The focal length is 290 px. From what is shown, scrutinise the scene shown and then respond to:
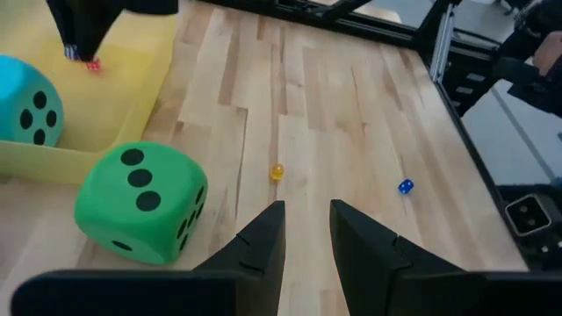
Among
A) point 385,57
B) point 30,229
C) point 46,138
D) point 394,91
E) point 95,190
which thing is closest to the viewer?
point 95,190

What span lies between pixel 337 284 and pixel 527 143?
7.601ft

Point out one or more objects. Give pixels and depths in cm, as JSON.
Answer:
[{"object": "tray floor", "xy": [110, 98], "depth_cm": 35.0}]

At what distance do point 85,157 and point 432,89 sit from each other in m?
0.56

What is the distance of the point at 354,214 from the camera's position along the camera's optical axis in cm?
9.2

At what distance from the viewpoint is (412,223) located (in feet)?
1.13

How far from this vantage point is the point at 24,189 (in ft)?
0.86

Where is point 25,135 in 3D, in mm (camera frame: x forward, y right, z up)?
(249, -228, 22)

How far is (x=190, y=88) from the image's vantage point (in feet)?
1.30

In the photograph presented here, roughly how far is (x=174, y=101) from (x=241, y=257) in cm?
35.3

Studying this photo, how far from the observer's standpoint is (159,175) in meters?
0.22

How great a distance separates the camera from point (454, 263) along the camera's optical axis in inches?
12.75

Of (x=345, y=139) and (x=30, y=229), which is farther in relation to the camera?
(x=345, y=139)

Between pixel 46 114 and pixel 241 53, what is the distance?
28.7cm

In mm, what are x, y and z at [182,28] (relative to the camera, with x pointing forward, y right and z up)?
(476, -171, 223)

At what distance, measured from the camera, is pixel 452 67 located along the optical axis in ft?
2.16

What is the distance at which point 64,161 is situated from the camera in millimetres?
239

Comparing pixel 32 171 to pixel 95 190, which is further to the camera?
pixel 32 171
